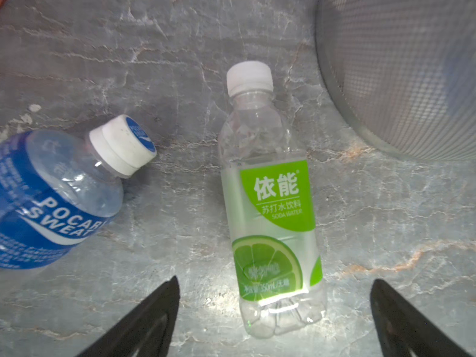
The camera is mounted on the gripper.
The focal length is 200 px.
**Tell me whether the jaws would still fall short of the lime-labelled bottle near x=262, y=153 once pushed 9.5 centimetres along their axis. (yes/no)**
No

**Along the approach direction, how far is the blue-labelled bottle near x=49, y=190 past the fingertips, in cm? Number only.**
2.5

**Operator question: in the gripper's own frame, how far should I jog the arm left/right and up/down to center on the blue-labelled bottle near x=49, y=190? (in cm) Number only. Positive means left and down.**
10.9, -3.8

